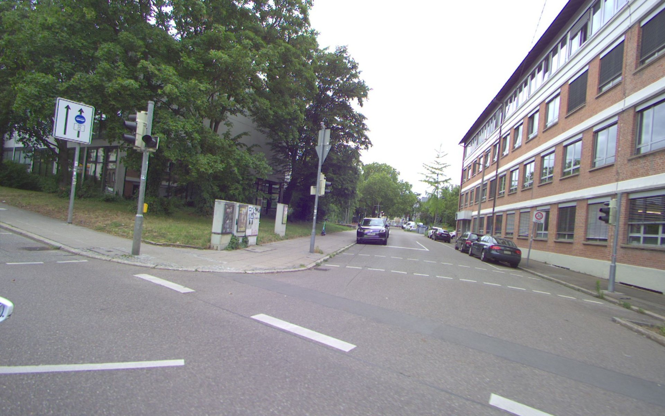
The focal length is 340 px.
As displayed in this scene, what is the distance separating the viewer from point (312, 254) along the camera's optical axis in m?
12.9

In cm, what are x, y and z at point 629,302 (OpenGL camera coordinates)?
(835, -233, -967)

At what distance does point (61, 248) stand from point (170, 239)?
2.89 meters

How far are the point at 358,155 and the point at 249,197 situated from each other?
9.96 meters

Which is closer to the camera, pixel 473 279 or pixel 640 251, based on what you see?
pixel 473 279

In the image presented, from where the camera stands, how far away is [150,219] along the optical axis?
47.3ft

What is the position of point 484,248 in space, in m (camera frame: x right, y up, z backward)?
(8.19, -1.62, -18.61)

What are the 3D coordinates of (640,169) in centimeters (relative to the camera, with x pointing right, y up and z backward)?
(1273, 192, -1421)

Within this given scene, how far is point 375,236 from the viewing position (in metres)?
21.2

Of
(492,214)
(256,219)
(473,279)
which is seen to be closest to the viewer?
(473,279)

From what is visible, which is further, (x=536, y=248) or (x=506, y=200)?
(x=506, y=200)

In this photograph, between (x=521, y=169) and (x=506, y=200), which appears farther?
(x=506, y=200)

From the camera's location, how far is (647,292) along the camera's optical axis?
12653 millimetres

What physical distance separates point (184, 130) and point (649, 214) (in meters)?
21.1

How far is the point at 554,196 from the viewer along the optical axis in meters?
21.5

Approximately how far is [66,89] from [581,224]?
24069 mm

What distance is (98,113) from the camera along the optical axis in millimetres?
13258

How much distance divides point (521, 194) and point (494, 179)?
852 centimetres

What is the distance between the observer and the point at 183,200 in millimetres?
27211

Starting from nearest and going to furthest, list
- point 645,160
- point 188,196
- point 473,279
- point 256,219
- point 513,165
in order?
point 473,279 < point 256,219 < point 645,160 < point 188,196 < point 513,165

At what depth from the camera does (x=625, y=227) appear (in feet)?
48.5

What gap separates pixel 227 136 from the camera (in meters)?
27.3

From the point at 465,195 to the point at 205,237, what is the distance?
44997mm
